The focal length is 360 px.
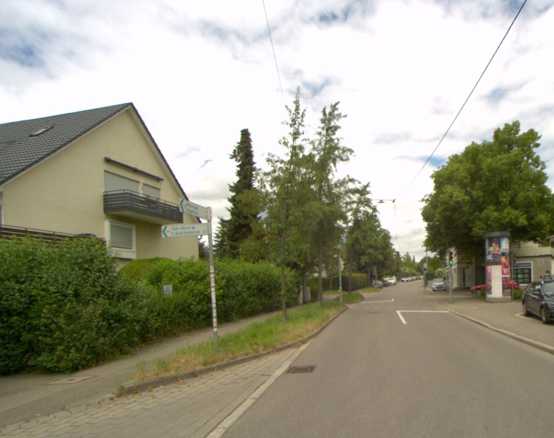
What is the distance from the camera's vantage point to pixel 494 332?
31.5 feet

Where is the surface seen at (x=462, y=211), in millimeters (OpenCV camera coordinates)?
(11243, -664, 20054)

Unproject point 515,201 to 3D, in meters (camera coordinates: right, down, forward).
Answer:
(15.63, -1.42, 20.98)

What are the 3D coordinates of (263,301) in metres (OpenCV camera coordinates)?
(-0.56, 4.29, 18.66)

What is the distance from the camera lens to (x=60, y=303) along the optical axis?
29.7 ft

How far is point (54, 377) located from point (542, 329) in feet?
42.5

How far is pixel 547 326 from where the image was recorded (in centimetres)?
940

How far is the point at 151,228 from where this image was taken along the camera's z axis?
24989 mm

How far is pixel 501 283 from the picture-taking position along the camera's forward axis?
59.0 ft

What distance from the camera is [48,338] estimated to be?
8.63m

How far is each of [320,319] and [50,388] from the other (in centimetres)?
802

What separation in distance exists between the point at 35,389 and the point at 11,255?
430 centimetres

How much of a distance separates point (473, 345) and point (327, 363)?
13.8 ft

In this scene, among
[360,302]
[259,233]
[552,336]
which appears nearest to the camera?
[552,336]

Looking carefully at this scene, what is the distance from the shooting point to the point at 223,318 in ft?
48.2

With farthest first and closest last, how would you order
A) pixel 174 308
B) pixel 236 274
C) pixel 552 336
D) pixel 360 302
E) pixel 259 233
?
1. pixel 259 233
2. pixel 360 302
3. pixel 236 274
4. pixel 174 308
5. pixel 552 336

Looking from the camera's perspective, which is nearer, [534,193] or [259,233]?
[534,193]

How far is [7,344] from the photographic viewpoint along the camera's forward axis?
29.9ft

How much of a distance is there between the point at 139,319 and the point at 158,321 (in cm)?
111

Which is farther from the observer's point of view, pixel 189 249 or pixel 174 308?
pixel 189 249

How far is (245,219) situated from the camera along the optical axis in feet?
114

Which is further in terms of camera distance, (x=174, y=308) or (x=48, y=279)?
(x=174, y=308)

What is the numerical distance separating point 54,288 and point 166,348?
3.09 meters
